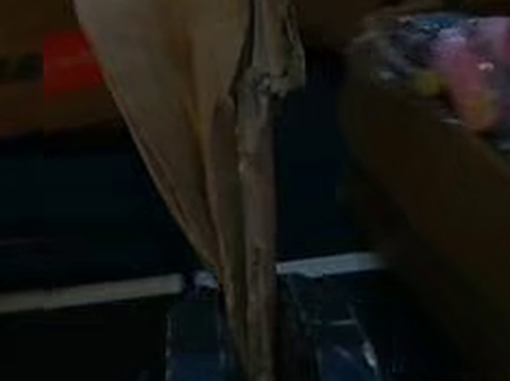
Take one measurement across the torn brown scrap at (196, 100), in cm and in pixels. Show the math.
Real size ≈ 2.2 cm
Opposite edges: (124, 121), (300, 71)
Size in the image = √((300 - 124)² + (121 - 71)²) = 183 px
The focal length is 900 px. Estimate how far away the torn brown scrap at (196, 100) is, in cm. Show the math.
Distance from the camera = focal length × real size / size in the image = 900 × 2.2 / 183 = 10.8 cm
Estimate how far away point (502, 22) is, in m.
1.176
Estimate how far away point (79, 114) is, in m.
0.924
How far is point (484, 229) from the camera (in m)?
1.052
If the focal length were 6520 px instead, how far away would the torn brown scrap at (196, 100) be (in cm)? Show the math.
Distance from the camera = focal length × real size / size in the image = 6520 × 2.2 / 183 = 78.4 cm
